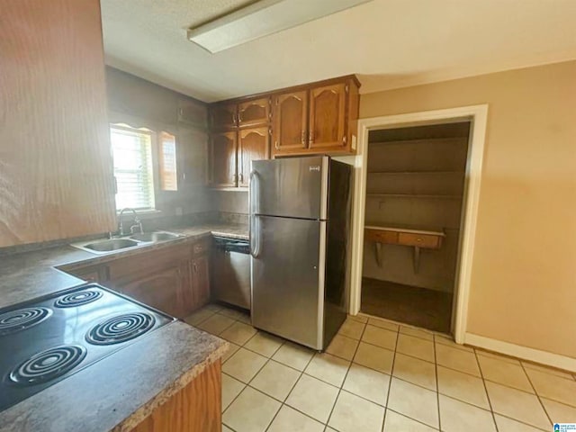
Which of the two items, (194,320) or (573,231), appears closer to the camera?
(573,231)

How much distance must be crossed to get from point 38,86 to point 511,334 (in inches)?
120

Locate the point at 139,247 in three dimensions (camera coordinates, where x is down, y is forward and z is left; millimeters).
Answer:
(252, 1930, 1167)

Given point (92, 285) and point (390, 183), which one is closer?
point (92, 285)

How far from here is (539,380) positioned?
1780 millimetres

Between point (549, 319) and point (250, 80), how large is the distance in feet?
10.4

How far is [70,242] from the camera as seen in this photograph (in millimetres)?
1990

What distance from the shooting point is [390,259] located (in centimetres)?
348

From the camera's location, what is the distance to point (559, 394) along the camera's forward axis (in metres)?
1.66

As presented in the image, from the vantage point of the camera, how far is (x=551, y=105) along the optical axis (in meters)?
1.78

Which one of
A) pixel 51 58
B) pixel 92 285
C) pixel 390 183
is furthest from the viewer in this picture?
pixel 390 183

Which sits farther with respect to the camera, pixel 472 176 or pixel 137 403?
pixel 472 176

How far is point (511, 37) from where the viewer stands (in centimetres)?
154

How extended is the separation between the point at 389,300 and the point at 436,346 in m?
0.85

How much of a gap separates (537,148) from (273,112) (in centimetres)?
221

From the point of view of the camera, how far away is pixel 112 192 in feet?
1.93

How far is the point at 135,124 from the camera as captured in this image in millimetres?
2312

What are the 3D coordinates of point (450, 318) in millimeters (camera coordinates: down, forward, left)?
(1067, 2559, -1698)

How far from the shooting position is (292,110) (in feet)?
7.91

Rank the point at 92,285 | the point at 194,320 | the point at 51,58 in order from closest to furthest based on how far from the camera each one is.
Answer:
the point at 51,58, the point at 92,285, the point at 194,320

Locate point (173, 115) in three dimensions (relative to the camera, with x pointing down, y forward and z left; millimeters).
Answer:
(-1069, 2609, 1223)

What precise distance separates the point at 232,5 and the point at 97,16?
1008mm

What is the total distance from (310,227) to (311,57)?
1.27 meters
